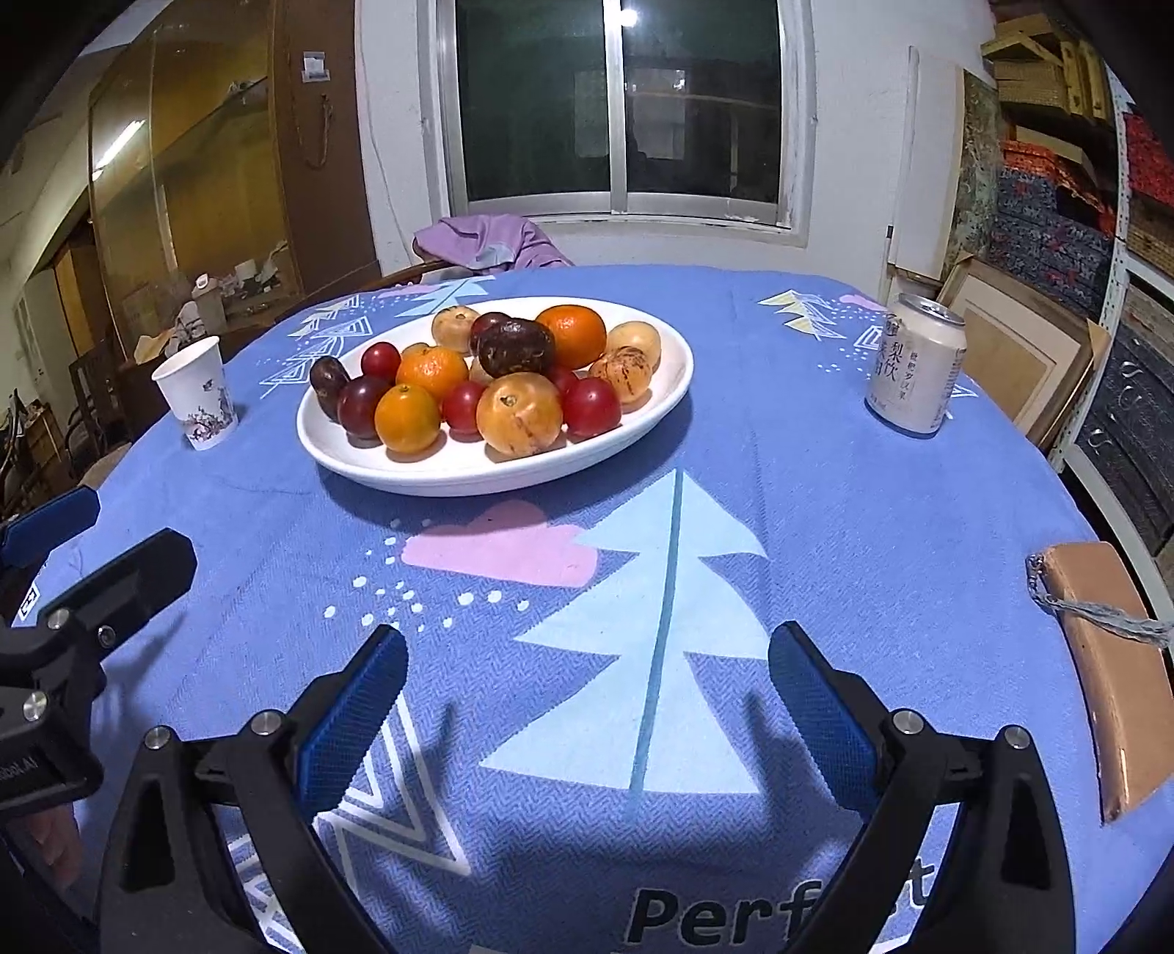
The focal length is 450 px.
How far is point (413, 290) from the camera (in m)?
0.539
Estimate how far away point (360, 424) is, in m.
0.235
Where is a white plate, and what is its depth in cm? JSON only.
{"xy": [456, 478], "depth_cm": 18.0}
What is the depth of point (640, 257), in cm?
122.6
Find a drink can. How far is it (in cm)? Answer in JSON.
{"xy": [914, 375], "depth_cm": 23.4}
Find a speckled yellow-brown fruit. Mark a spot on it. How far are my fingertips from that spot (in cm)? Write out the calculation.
Where the fingertips would meet: at (593, 625), depth ≈ 12.9 cm
Speckled yellow-brown fruit: at (519, 413), depth ≈ 21.0 cm
Ahead = object depth − fingertip depth = 21.0 − 12.9 = 8.1 cm
Right of the fingertips ≈ -3.4 cm
Down from the fingertips ≈ -7.8 cm
Total distance = √(ahead² + right² + down²) = √(8.1² + (-3.4)² + (-7.8)²) = 11.7 cm
